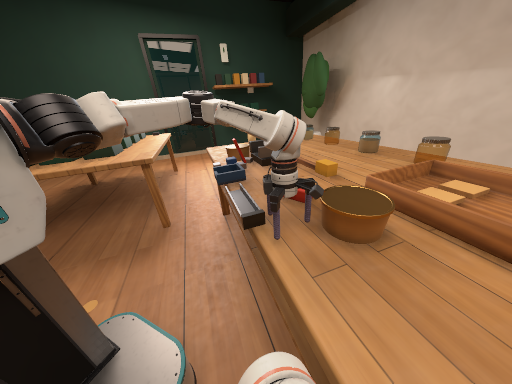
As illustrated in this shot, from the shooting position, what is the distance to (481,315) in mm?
288

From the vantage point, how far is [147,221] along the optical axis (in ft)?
6.637

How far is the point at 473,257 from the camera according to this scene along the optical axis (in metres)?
0.389

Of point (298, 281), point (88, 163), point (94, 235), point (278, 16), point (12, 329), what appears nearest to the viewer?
point (298, 281)

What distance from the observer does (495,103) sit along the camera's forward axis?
82.83 inches

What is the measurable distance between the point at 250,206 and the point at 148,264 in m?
1.266

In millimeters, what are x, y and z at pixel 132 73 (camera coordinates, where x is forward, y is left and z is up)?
(4003, 2742, 2631)

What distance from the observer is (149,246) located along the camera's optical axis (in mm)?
1633

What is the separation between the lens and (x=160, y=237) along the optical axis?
174.1 centimetres

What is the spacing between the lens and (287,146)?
389 mm

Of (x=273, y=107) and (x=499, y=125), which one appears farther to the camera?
(x=273, y=107)

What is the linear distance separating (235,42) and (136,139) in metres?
3.677

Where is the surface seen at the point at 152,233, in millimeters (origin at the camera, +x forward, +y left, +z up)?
(1810, 1039, -417)

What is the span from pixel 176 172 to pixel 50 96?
3481 mm

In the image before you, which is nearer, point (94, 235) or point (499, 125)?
point (94, 235)

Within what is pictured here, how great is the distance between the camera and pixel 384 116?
331.5cm

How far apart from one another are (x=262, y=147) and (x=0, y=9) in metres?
5.697

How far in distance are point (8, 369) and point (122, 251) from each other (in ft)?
4.183

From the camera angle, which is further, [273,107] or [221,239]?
[273,107]

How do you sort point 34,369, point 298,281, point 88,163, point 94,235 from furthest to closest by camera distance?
point 94,235, point 88,163, point 34,369, point 298,281

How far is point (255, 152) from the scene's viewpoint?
4.052 ft

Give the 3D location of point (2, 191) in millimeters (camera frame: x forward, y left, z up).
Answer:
(306, 430, 1)

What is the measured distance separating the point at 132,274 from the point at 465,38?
172.92 inches
